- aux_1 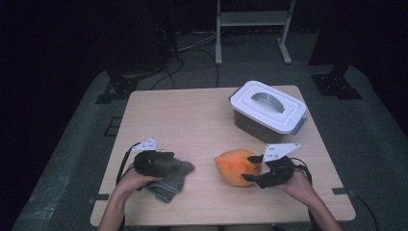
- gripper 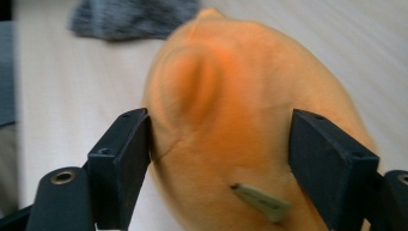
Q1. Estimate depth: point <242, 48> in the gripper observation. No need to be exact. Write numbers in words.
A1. one hundred sixteen millimetres

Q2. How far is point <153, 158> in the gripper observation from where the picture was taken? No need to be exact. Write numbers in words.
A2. one hundred six millimetres

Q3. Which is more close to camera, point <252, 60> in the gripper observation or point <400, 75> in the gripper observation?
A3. point <252, 60> in the gripper observation

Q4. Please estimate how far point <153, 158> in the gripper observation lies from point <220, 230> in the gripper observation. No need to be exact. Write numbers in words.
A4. thirty-eight millimetres

